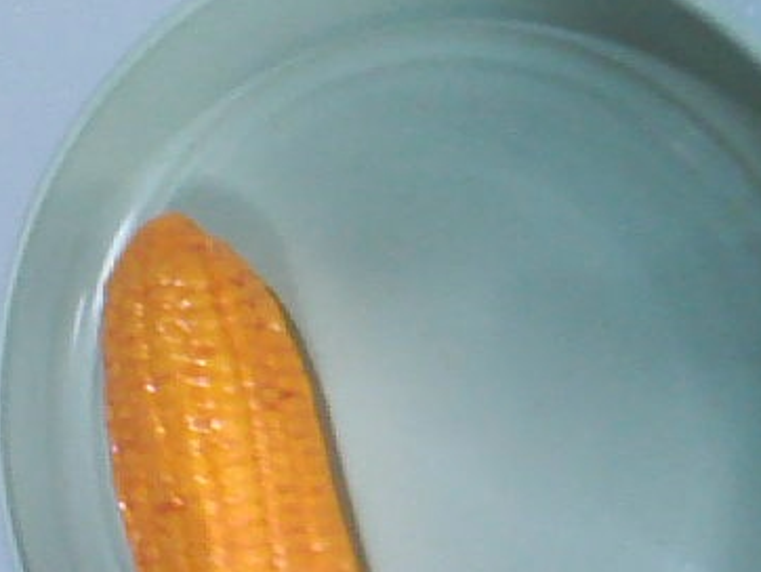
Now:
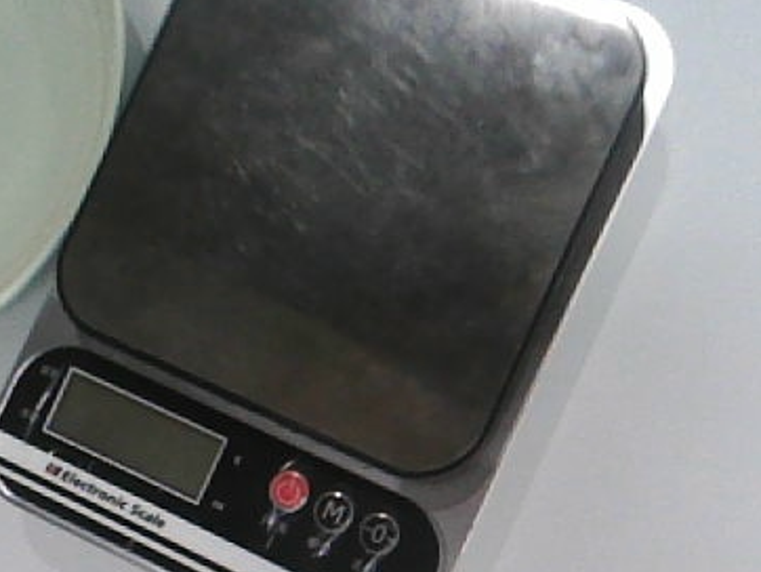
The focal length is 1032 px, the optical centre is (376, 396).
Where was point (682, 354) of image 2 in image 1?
out of view
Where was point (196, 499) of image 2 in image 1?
out of view
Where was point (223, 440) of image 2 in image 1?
out of view
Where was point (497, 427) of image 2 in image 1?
out of view
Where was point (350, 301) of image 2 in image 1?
out of view
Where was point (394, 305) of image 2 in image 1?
out of view
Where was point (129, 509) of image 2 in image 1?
out of view
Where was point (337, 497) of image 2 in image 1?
out of view
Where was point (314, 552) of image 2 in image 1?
out of view
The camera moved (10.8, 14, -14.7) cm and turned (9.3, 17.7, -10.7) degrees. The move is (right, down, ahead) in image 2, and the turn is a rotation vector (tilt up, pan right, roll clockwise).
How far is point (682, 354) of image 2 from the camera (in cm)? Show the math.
Same point in image 1: out of view, so can't triangulate
Depth by eye ≈ 30.9 cm
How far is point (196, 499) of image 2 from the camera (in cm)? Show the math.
Same point in image 1: out of view, so can't triangulate
Depth by eye ≈ 30.1 cm
